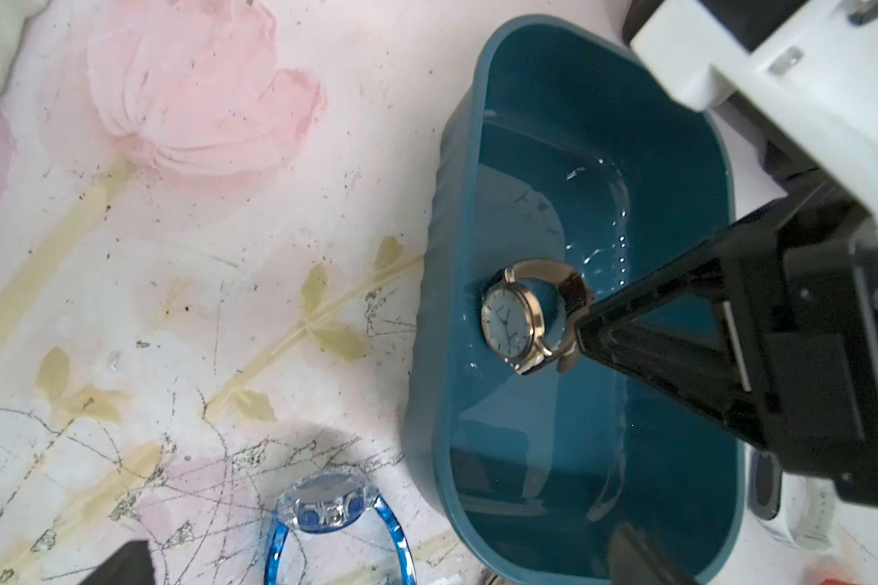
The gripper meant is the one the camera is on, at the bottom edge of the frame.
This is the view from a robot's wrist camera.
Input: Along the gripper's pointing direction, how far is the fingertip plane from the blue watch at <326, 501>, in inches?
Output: About 2.9 inches.
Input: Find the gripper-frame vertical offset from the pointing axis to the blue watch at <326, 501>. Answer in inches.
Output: Down by 2.6 inches.
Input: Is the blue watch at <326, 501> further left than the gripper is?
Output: yes
